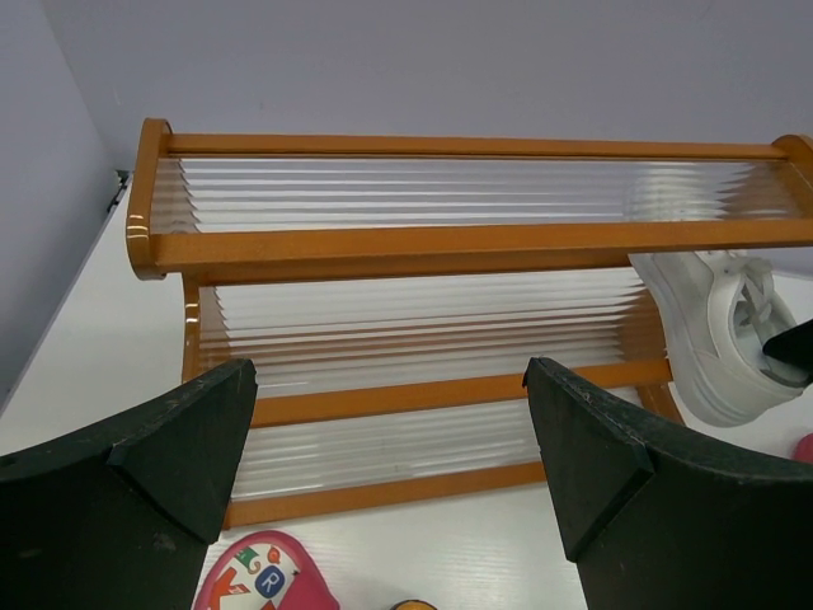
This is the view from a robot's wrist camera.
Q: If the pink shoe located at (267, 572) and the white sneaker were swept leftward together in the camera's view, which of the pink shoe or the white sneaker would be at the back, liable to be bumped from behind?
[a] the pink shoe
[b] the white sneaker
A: [b] the white sneaker
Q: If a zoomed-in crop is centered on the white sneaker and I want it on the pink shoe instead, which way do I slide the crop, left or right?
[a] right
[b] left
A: [b] left
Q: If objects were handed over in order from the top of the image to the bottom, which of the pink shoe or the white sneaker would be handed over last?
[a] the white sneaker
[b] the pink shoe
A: [b] the pink shoe
